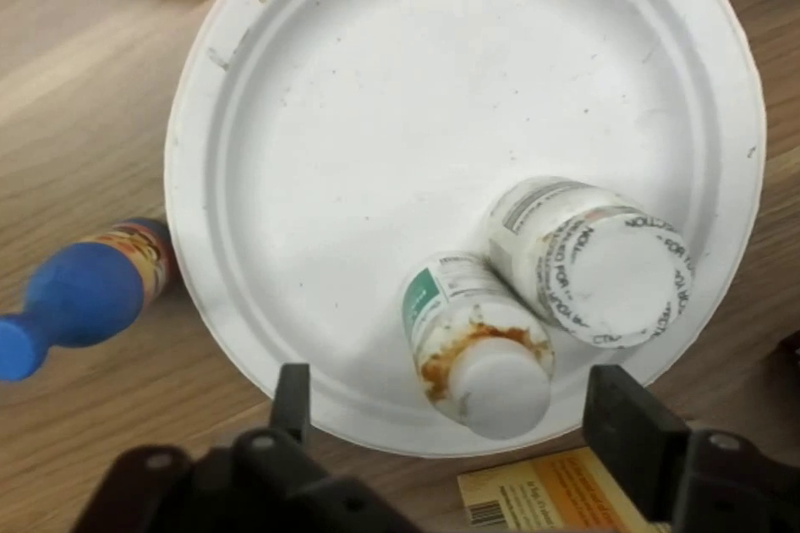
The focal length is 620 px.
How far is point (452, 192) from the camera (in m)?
0.247
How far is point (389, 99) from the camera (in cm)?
23.7
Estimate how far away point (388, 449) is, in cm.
26.4
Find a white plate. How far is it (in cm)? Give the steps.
Position in the image: (375, 169)
Endpoints: (172, 229), (752, 229)
Span in pixels = 752 − 172 = 580 px
Actual span ≈ 21.4 cm
Depth = focal length × actual span / span in pixels = 620 × 21.4 / 580 = 22.9 cm
